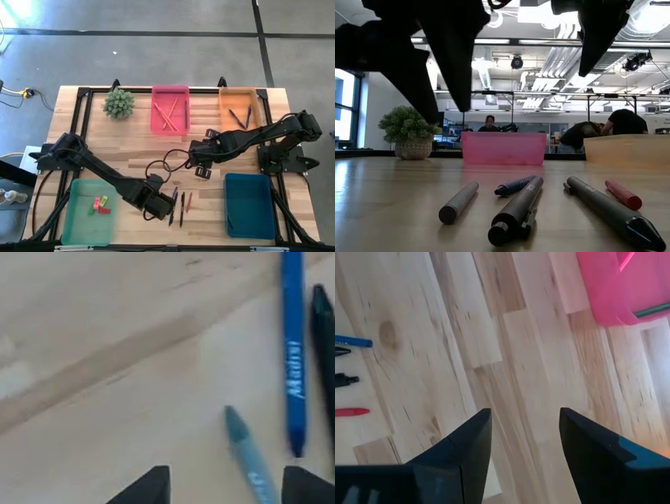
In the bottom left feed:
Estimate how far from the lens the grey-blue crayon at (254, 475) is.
172 mm
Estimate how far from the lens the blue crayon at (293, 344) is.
170 mm
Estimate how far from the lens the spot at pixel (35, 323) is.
158 mm
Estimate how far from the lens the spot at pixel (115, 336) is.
163 mm
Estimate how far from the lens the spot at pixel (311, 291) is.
176 mm
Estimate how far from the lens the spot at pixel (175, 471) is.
167 mm
